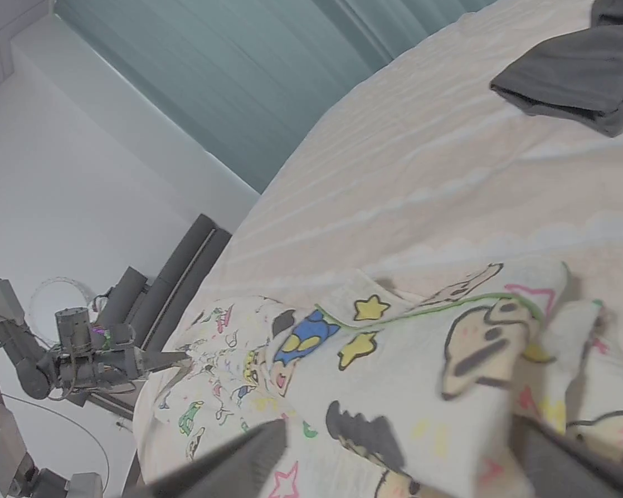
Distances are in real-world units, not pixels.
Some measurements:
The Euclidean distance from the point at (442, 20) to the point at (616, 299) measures 141.8 centimeters.
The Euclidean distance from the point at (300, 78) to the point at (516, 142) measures 168.4 centimeters.
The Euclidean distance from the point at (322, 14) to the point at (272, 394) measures 160.9 centimeters.
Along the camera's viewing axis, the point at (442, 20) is 97.8 centimeters out.
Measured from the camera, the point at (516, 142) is 17.2 centimeters away.
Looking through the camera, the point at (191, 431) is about 27.0 centimeters away.
